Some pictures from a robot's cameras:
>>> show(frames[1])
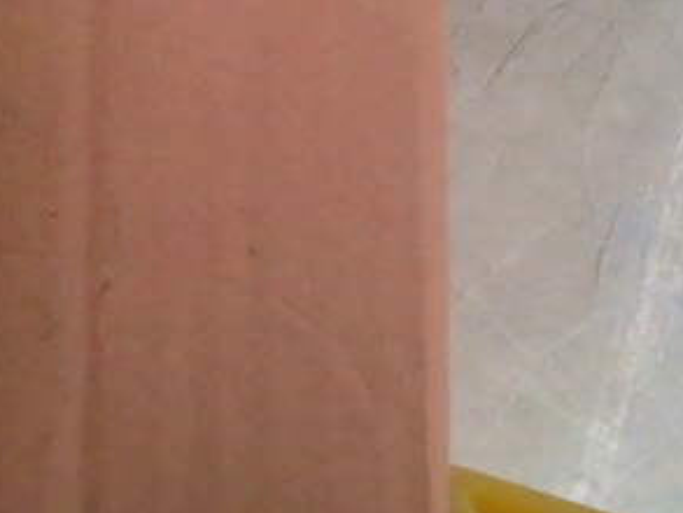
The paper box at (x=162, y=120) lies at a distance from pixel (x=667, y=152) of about six inches.
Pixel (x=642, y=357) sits seven inches from the camera.
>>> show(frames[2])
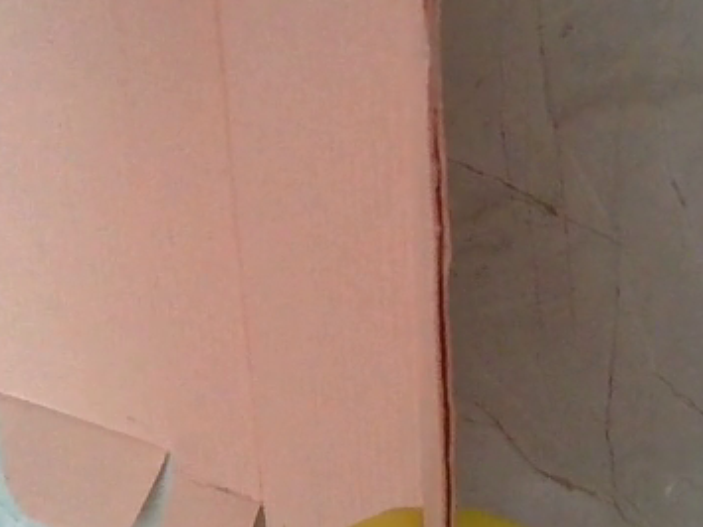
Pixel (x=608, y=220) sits five inches from the camera.
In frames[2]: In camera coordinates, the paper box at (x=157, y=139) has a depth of eight inches.
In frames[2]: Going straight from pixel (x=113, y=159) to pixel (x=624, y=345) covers six inches.
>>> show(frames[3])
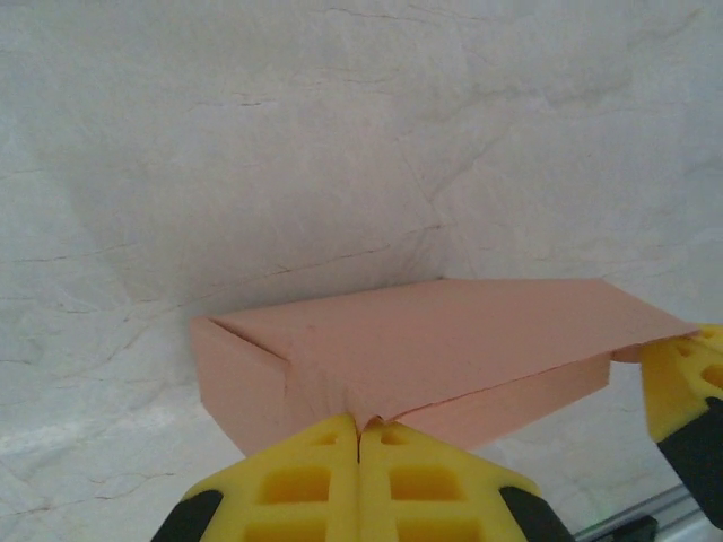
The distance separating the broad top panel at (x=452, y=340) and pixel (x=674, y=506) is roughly twenty-two inches.
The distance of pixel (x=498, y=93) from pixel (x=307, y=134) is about five inches.
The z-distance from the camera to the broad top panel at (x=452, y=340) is five inches.
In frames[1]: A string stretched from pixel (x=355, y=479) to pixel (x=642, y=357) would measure five inches.
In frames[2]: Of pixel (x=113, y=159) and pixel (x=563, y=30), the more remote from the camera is pixel (x=113, y=159).
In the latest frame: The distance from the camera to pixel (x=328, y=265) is nine inches.
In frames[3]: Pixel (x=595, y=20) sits twelve inches from the camera.
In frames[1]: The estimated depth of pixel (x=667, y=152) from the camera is seven inches.
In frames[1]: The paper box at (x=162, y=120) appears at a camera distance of three inches.
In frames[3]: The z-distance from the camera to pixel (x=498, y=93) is eleven inches.
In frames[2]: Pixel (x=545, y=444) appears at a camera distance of six inches.
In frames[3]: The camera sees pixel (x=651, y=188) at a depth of fourteen inches.
